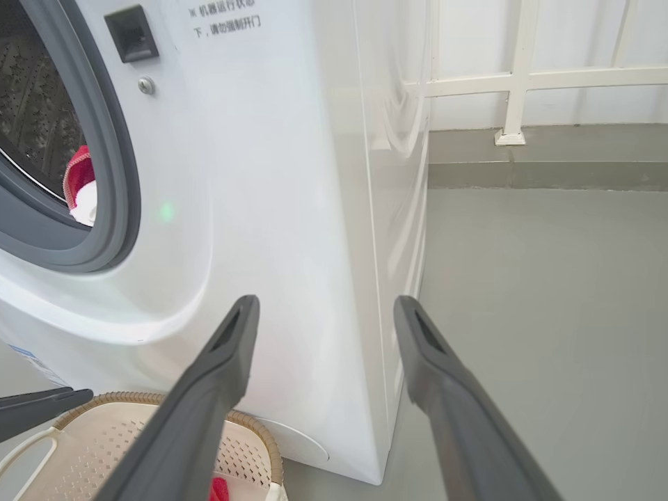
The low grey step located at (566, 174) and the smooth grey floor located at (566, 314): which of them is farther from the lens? The low grey step.
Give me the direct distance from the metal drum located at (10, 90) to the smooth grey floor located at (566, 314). 84.1 centimetres.
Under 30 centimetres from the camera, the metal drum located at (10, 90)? No.
